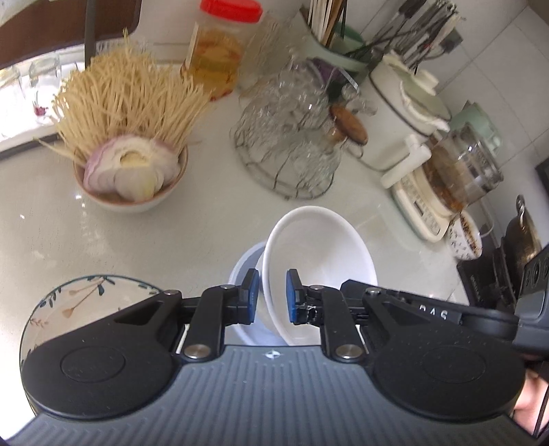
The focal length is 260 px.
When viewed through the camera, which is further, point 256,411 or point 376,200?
point 376,200

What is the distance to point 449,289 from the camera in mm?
454

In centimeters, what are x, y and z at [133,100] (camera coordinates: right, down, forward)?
(-13.0, -10.8, 19.7)

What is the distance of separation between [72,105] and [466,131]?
0.60 metres

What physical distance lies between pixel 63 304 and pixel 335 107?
0.33 meters

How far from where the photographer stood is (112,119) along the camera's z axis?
18.6 cm

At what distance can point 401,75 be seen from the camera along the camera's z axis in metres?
0.37

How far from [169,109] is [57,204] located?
0.17 m

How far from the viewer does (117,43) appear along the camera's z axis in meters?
0.24

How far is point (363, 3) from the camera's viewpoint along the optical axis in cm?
38.1

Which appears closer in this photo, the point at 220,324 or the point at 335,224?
the point at 220,324

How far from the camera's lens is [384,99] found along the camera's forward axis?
379 millimetres

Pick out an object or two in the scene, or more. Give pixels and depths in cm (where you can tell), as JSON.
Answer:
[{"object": "white bowl", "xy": [318, 254], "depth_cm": 21.3}, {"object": "bowl beneath", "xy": [245, 270]}]

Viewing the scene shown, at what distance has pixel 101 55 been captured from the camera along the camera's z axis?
0.17 metres

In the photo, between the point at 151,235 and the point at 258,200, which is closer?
the point at 151,235

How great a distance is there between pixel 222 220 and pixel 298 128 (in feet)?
0.46

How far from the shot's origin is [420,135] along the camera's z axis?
0.39 metres

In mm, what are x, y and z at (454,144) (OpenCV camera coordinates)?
(359, -142, 405)
